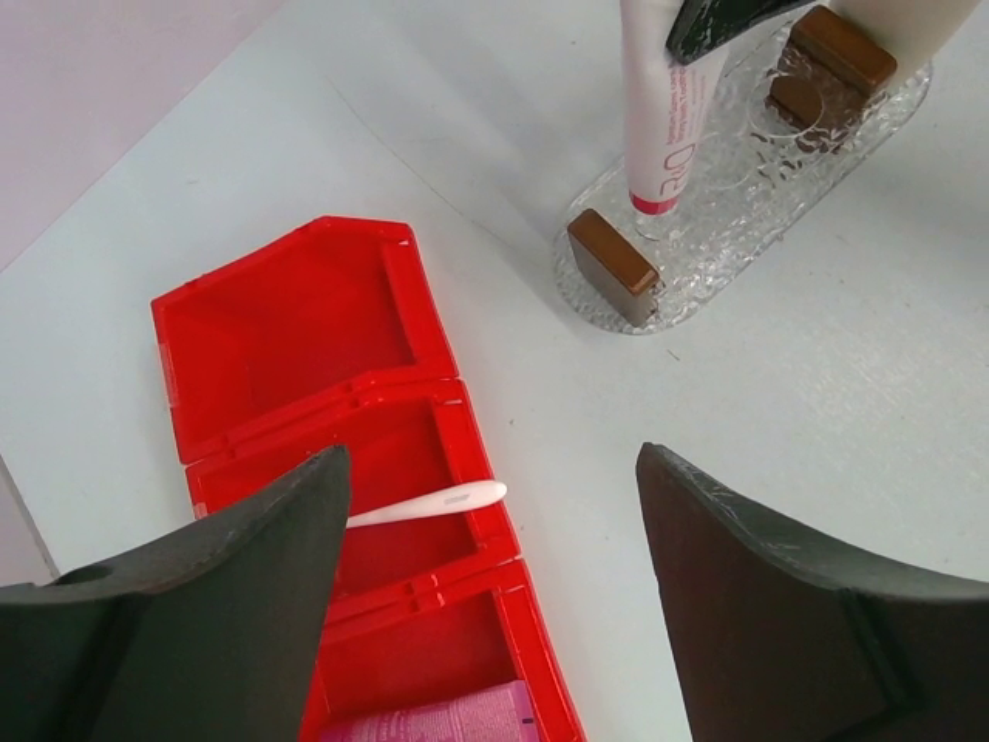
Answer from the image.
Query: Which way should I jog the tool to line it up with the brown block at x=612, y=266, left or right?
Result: right
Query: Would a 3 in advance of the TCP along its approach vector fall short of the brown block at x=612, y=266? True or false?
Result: true
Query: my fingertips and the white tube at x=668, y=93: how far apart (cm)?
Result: about 15.8 cm
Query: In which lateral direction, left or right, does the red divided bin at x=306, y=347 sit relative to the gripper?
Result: left
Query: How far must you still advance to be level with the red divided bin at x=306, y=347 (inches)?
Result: about 9.0 in
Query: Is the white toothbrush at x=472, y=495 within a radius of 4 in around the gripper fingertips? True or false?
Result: false
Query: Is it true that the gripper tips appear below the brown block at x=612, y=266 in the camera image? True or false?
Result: true
